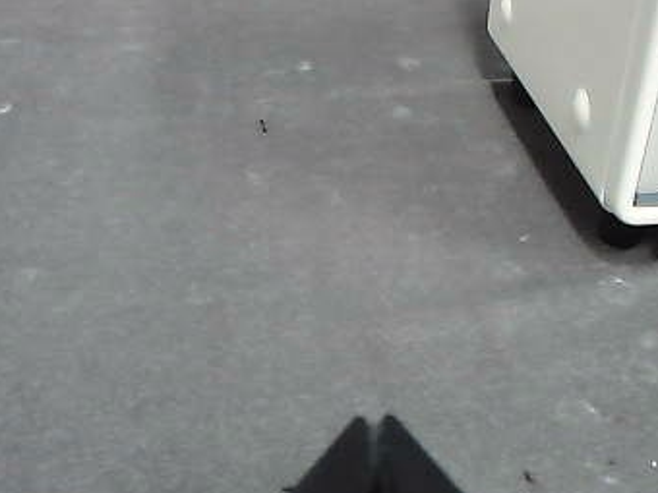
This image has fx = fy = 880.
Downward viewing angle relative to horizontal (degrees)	34°
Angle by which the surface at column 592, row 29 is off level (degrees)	89°
